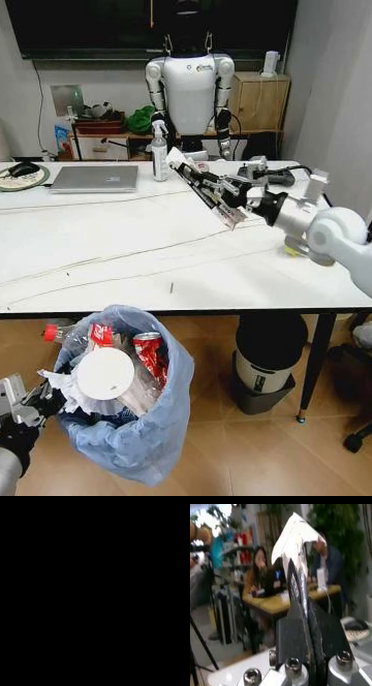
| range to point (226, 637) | 3.35 m |
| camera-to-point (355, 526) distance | 2.73 m |
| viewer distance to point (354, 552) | 2.82 m |
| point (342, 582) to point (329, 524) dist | 0.63 m |
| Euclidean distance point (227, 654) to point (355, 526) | 2.32 m |
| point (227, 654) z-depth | 3.09 m |
